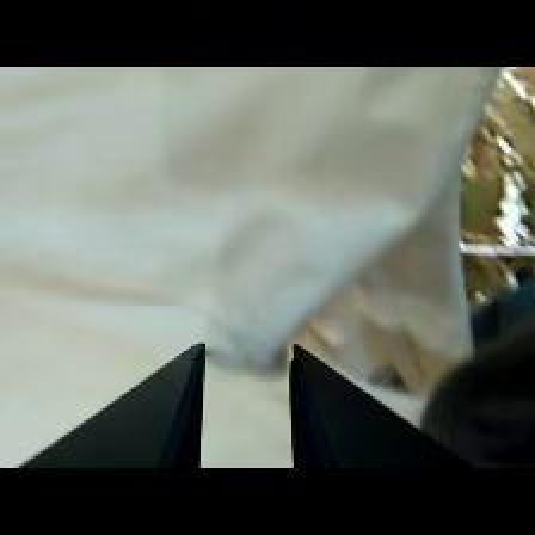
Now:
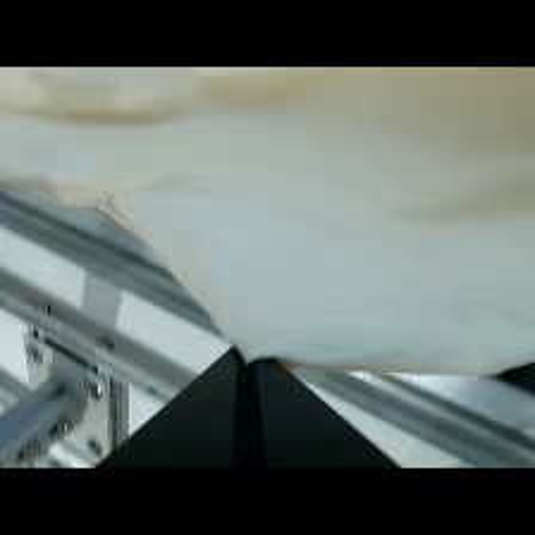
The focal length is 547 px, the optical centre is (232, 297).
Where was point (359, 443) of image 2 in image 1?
on the gripper
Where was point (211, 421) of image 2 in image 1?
on the gripper
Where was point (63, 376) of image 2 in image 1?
out of view
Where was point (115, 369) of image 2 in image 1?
out of view
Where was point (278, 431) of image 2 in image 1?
on the gripper
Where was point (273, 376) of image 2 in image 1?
on the gripper
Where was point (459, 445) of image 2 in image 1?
out of view
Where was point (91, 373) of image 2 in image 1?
out of view
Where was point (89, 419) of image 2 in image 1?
out of view
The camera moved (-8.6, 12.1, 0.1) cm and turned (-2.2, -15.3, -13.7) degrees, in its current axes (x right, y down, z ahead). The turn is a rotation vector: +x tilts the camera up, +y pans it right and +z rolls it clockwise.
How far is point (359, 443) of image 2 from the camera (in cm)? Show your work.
Match in image 1: it moves with the camera, so can't triangulate
Depth ≈ 10.6 cm
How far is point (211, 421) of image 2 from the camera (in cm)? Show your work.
Match in image 1: it moves with the camera, so can't triangulate
Depth ≈ 11.4 cm
